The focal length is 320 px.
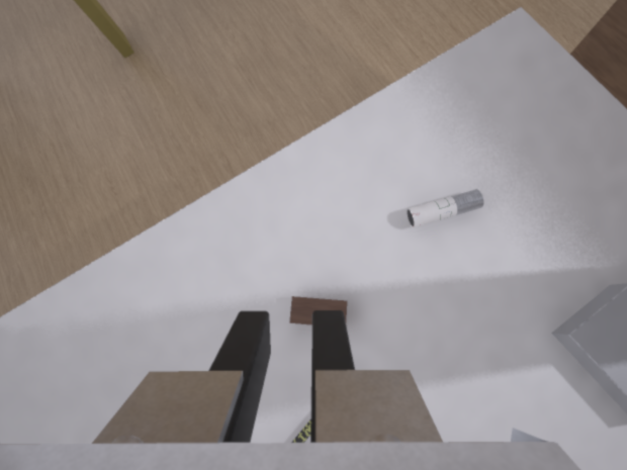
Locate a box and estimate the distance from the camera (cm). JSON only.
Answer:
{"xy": [607, 342], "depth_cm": 24.6}

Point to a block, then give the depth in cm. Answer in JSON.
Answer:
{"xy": [308, 305], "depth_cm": 28.4}

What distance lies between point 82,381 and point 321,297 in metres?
0.24

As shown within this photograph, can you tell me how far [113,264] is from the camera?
32.9 centimetres

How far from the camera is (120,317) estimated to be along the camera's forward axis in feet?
1.03

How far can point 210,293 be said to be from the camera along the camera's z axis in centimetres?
31.1

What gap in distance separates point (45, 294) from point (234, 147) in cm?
85.4

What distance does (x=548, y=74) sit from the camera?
1.072 feet

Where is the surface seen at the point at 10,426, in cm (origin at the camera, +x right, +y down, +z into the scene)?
(-28.9, 18.2, 30.2)

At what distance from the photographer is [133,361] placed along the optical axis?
0.30m

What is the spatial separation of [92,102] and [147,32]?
351 millimetres

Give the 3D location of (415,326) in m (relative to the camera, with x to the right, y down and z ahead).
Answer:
(0.091, 0.082, 0.284)

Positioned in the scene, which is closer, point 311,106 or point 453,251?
point 453,251

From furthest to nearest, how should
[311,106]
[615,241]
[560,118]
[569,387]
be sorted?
[311,106] → [560,118] → [615,241] → [569,387]

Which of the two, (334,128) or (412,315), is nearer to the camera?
(412,315)

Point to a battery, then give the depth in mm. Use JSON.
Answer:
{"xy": [445, 207], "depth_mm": 288}

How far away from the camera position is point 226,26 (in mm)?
1225

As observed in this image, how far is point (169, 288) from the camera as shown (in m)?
0.32

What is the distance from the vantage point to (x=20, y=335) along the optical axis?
32.2 cm

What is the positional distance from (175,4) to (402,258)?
59.13 inches
